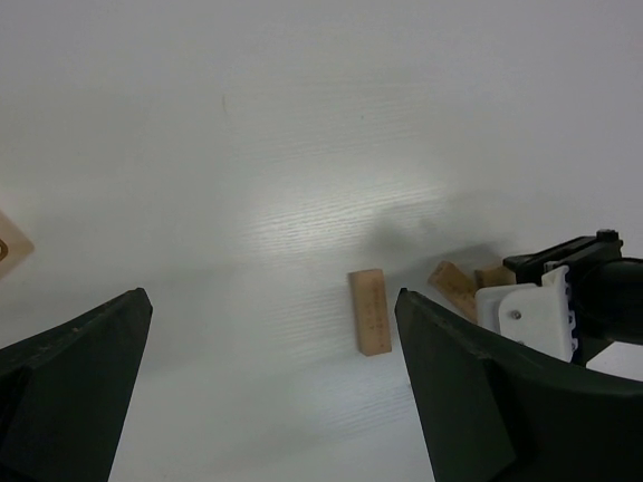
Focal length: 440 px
Relative to the camera, the wood block located at [366, 283] sits at a depth of 0.38m.
In reality, the wood block located at [366, 283] is 0.03m wide.
End to end, the wood block located at [366, 283] spans about 0.08m.
